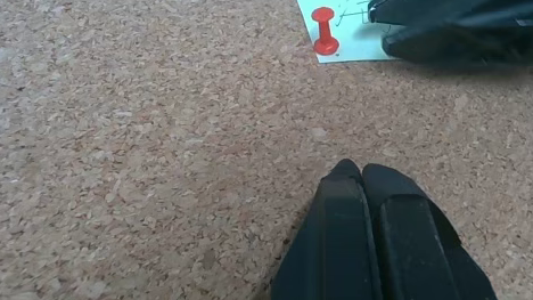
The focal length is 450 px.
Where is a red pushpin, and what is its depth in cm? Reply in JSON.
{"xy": [327, 45], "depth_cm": 13.9}
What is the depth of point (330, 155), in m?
0.113
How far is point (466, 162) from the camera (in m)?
0.119
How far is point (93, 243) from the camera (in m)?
0.089
